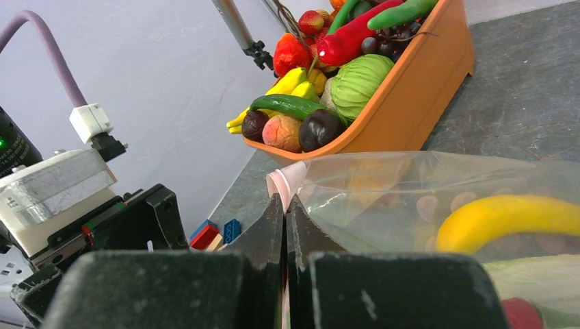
real length of the vegetable at pixel 361,75? In centimeters, please. Reply in plain English.
Answer:
Roughly 8.1 centimeters at its longest.
what is distance between the vegetable at pixel 361,75 and the yellow banana at pixel 295,77
In centimeters, please. Reply in plain English.
Answer:
My estimate is 11.5 centimeters.
Which has the lower depth value, the vegetable at pixel 361,75 or the yellow banana at pixel 295,77? Reply in plain English.
Answer:
The vegetable sits closer.
